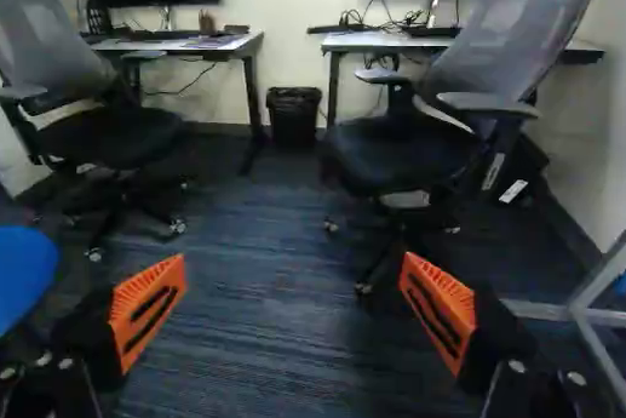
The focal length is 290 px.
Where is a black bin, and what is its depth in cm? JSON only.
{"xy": [293, 106], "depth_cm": 189.6}
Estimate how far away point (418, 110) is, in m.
1.165
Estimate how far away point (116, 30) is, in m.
2.010
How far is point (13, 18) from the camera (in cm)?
106.0
